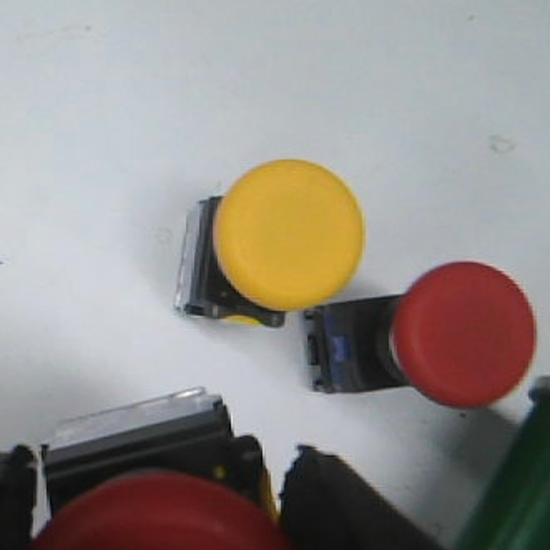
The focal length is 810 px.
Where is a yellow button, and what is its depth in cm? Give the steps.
Location: (289, 233)
Edges: (215, 235), (364, 235)
Apparent span = 364 - 215 = 149 px
Real span: about 3.8 cm
Distance from the camera = focal length * real span / apparent span = 810 * 3.8 / 149 = 20.7 cm
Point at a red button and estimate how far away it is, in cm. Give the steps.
Location: (464, 329)
Edges: (463, 263), (463, 406)
Apparent span = 406 - 263 = 143 px
Real span: about 3.7 cm
Distance from the camera = focal length * real span / apparent span = 810 * 3.7 / 143 = 21.0 cm
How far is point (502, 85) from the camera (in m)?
0.30
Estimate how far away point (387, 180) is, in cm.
29.0
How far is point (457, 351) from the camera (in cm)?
20.9
